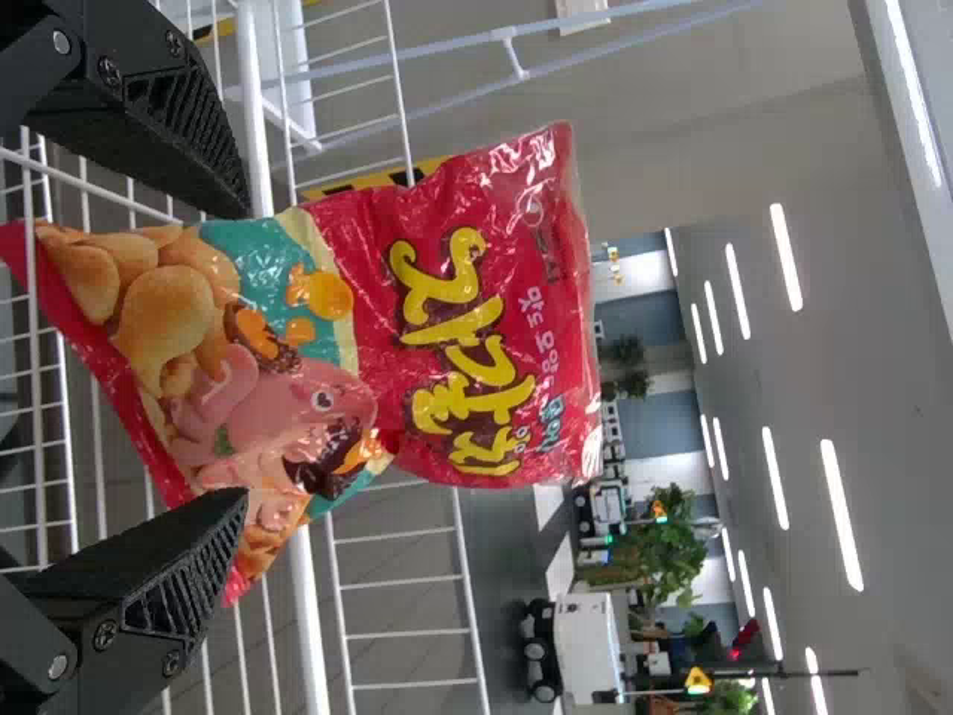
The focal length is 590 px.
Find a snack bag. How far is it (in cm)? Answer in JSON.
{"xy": [283, 356], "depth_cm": 21.4}
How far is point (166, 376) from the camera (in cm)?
20.9
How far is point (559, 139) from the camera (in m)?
0.249
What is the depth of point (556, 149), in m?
0.248
